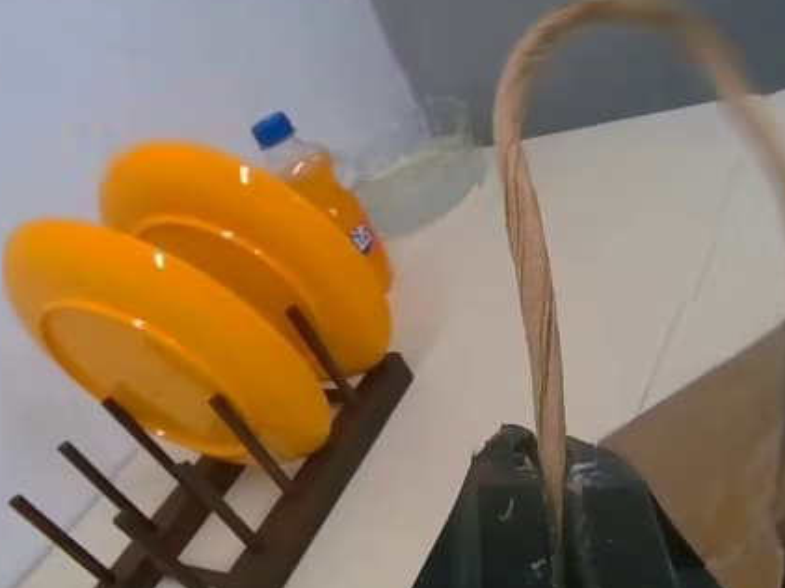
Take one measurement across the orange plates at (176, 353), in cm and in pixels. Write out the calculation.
Actual size ~ 18.0 cm
Edge pixels: (5, 243), (320, 445)
Size in pixels = sqrt((320 - 5)**2 + (445 - 243)**2) = 374 px
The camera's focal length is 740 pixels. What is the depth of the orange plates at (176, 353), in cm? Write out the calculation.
Depth = focal length * actual size / size in pixels = 740 * 18.0 / 374 = 35.6 cm
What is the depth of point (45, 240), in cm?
32.9
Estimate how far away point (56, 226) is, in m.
0.33
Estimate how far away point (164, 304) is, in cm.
33.1
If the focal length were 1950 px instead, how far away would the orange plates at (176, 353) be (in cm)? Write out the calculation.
Depth = focal length * actual size / size in pixels = 1950 * 18.0 / 374 = 93.9 cm
